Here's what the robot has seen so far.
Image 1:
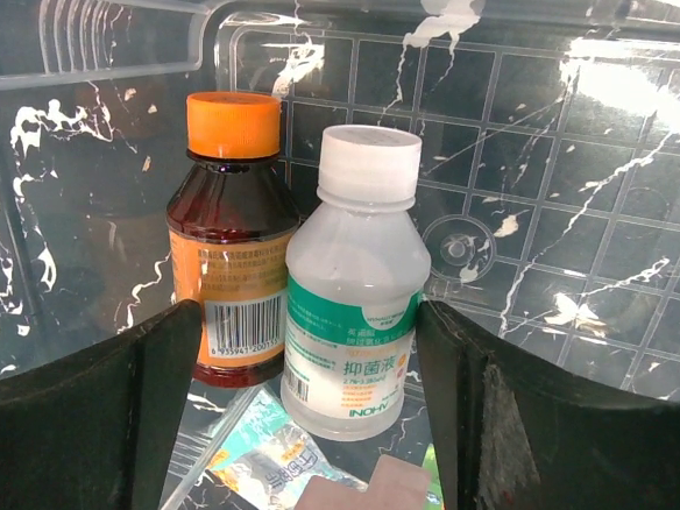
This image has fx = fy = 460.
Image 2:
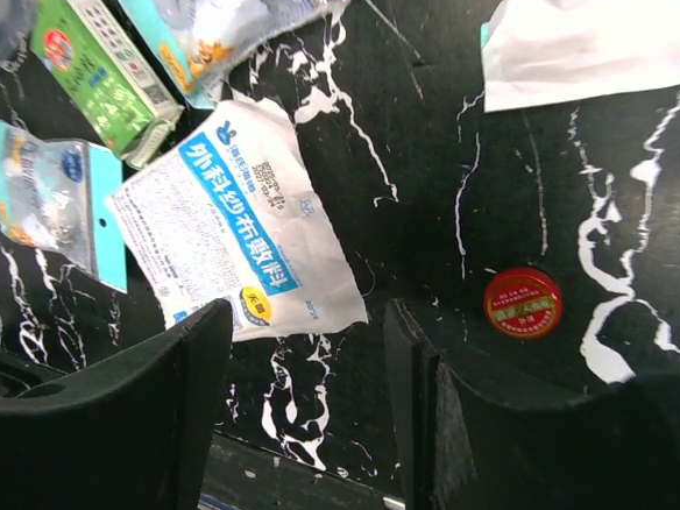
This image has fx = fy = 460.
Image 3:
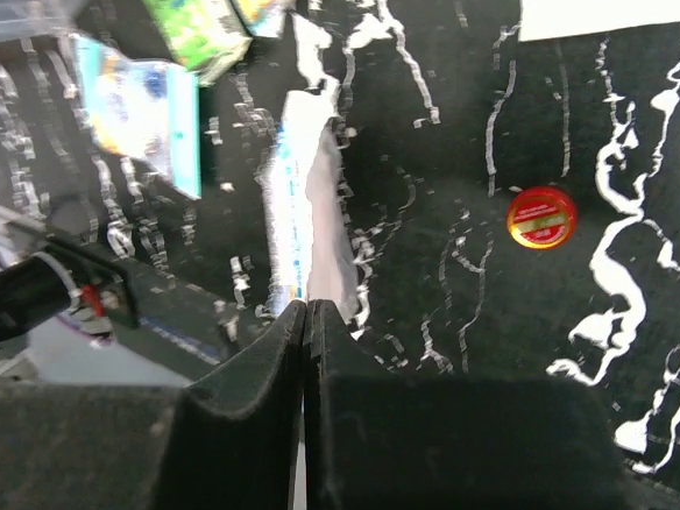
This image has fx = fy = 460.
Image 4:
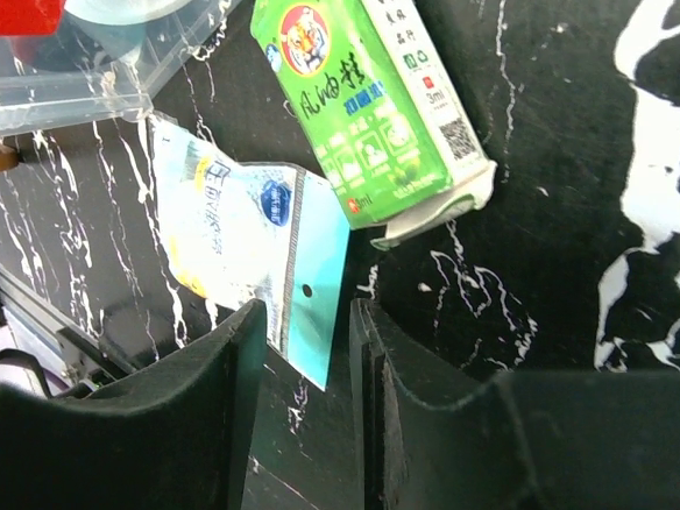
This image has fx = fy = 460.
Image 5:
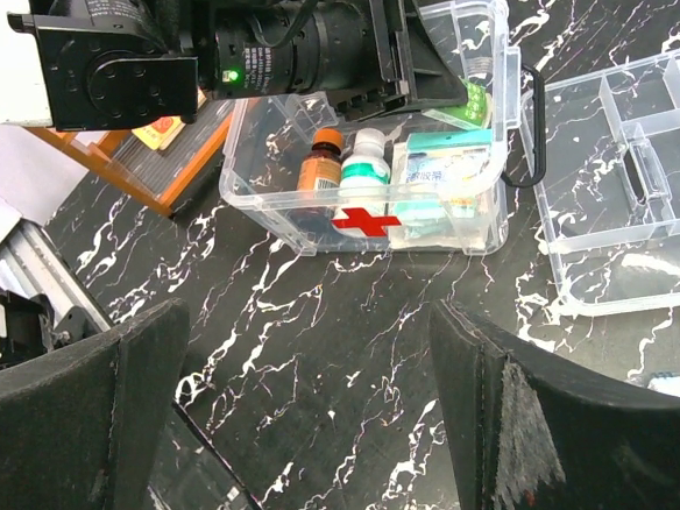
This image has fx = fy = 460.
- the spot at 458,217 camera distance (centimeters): 32.5
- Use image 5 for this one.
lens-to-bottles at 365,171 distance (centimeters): 40.2
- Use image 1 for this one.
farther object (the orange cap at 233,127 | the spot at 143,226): spot at 143,226
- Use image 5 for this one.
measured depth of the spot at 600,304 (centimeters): 33.6
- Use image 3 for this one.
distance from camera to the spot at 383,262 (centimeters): 24.6
